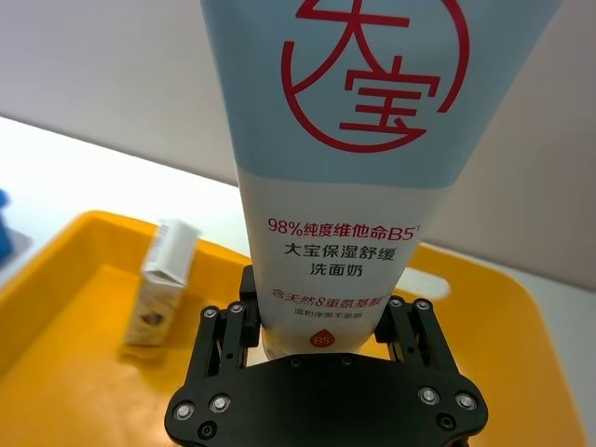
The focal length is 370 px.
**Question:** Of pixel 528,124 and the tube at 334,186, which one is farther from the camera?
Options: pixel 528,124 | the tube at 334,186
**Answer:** pixel 528,124

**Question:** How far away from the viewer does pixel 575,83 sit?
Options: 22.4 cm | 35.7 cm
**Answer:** 35.7 cm

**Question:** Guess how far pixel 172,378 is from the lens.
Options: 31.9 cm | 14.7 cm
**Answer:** 31.9 cm

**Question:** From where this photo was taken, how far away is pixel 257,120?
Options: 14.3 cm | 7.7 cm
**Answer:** 7.7 cm

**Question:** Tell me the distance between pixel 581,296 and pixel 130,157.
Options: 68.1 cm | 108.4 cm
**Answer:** 68.1 cm

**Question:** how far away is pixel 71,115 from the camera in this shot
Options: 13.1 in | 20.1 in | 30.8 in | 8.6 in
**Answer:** 20.1 in

